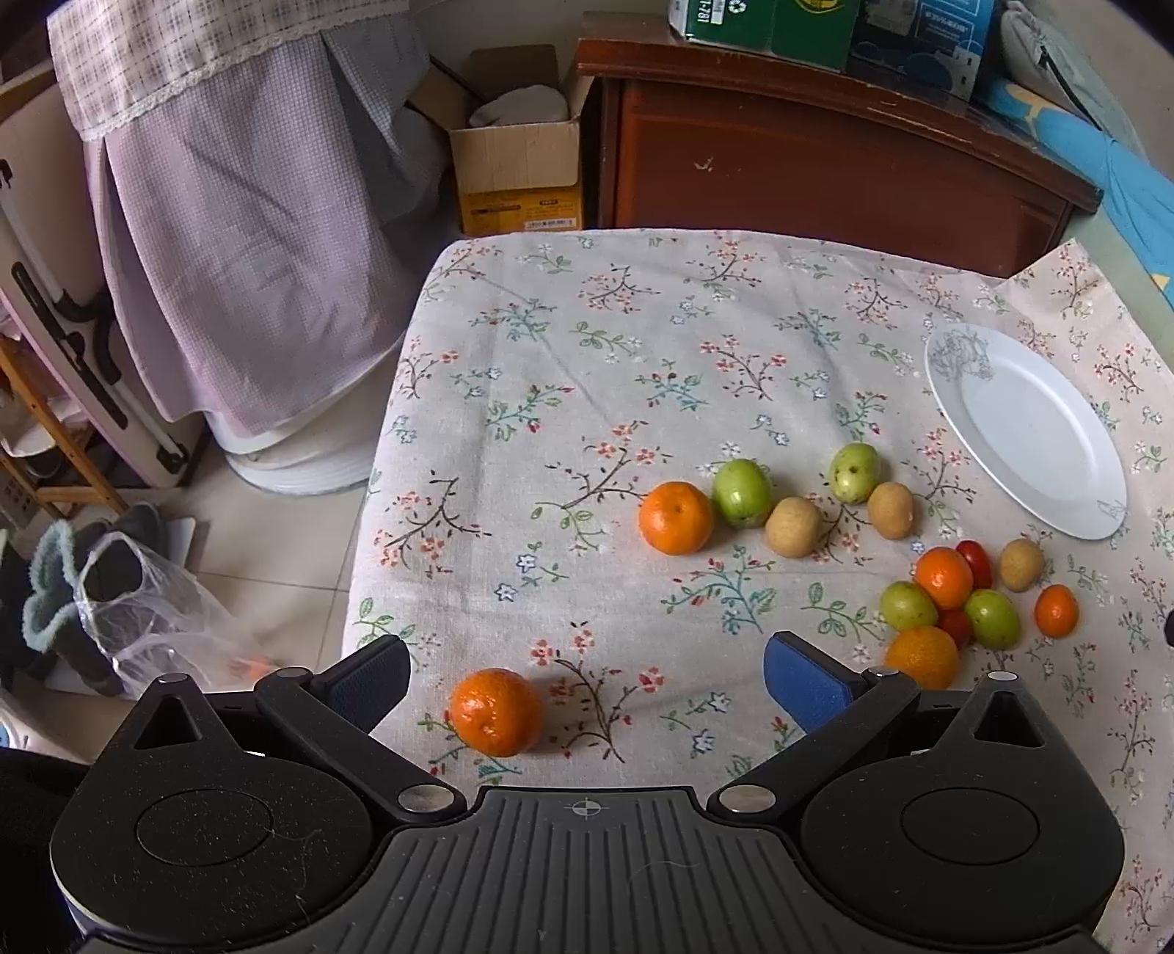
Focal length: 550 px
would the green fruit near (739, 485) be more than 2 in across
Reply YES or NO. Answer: NO
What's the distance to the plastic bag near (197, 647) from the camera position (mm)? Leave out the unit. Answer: 377
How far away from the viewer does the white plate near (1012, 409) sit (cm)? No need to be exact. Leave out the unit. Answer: 32
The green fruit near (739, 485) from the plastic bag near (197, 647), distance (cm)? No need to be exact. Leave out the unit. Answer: 45
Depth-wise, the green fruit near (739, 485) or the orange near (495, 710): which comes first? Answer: orange
